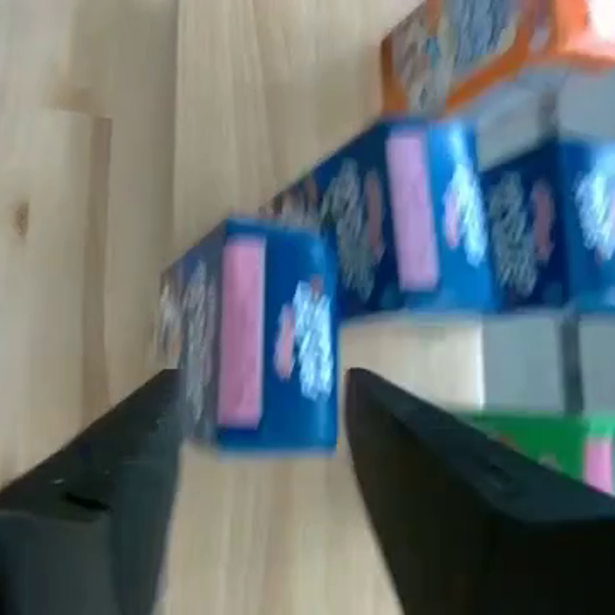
Suppose a half-photo thumbnail must exclude the part of the orange box at (501, 41). Which half, right or left, should it show?
Left
If only the right half of the picture were blacked out, would the orange box at (501, 41) be mostly blacked out too?
Yes
